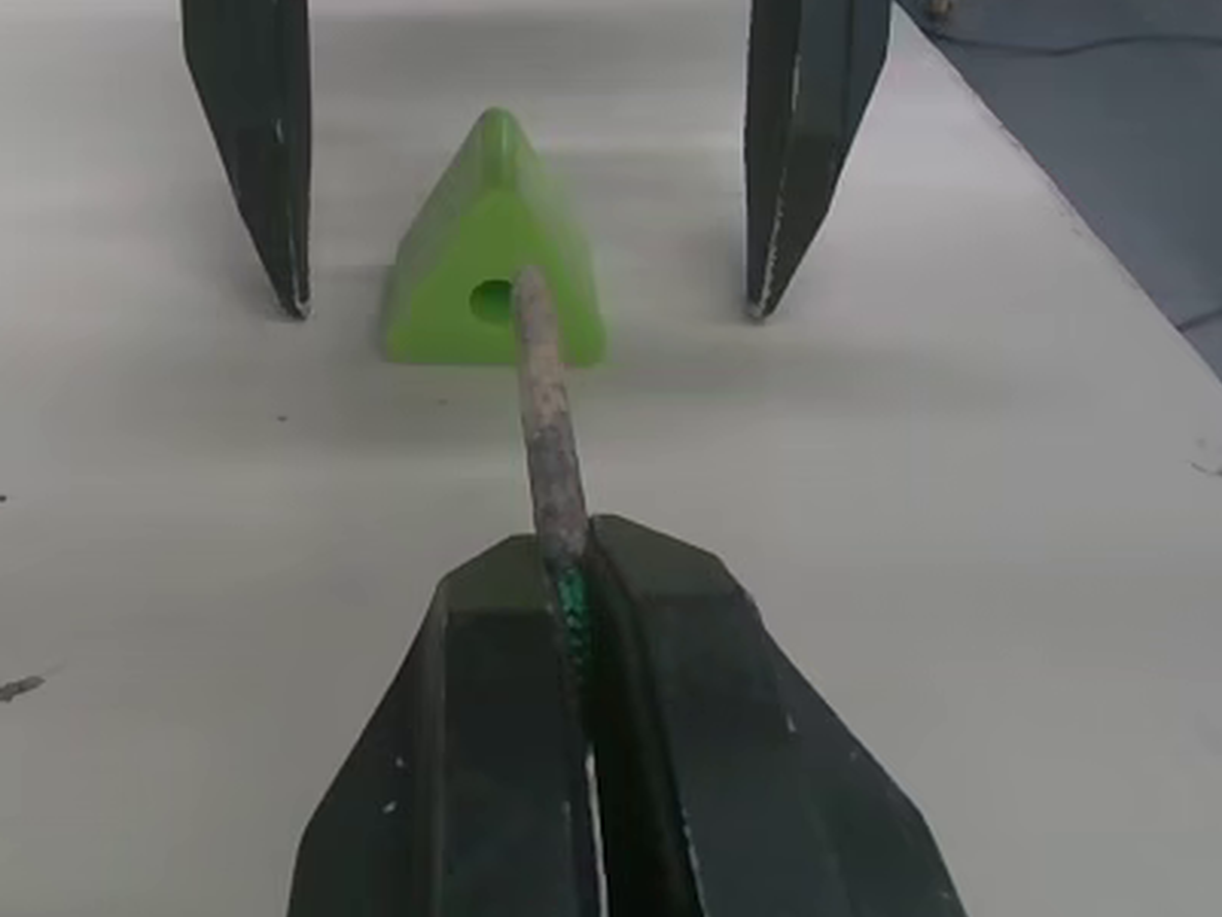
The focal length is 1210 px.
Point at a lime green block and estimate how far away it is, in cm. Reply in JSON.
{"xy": [492, 223], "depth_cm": 16.8}
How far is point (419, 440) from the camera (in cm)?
16.6
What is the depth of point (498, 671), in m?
0.073
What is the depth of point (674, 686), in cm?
7.2
